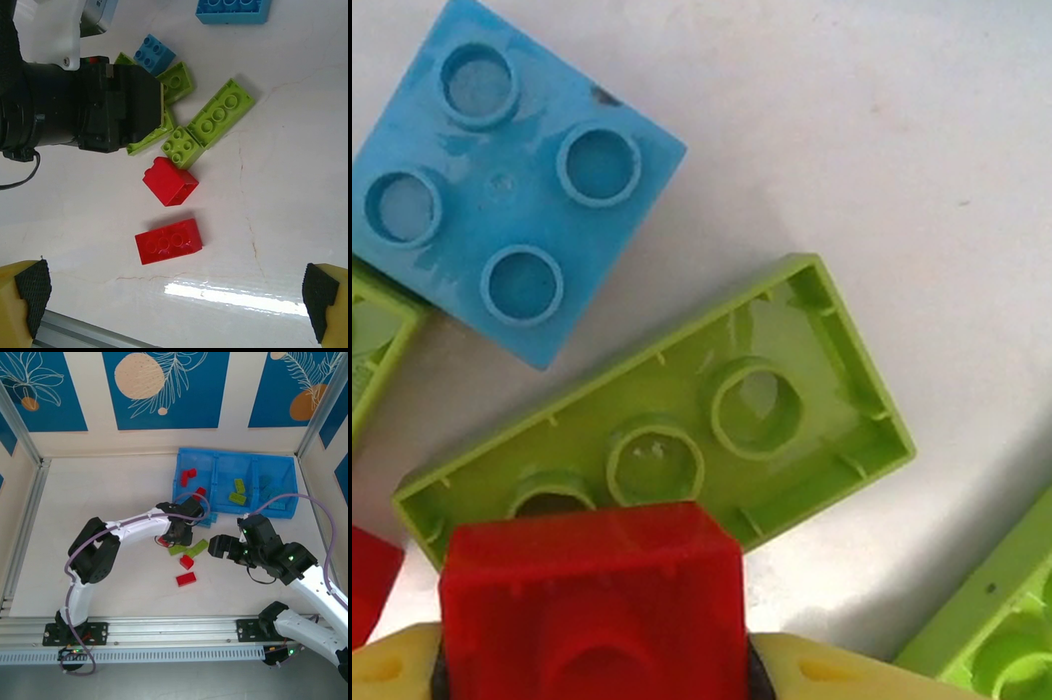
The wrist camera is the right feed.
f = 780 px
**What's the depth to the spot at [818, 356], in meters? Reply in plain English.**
The depth of the spot at [818, 356] is 0.109 meters.

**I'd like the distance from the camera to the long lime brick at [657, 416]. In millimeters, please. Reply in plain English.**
The camera is separated from the long lime brick at [657, 416] by 105 millimeters.

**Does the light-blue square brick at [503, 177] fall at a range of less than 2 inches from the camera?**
No

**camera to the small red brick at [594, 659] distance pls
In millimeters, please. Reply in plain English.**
The small red brick at [594, 659] is at a depth of 77 millimeters.

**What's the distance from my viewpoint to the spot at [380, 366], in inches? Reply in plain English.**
Seen from the camera, the spot at [380, 366] lies at a depth of 3.3 inches.

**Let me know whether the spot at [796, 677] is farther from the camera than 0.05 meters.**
Yes

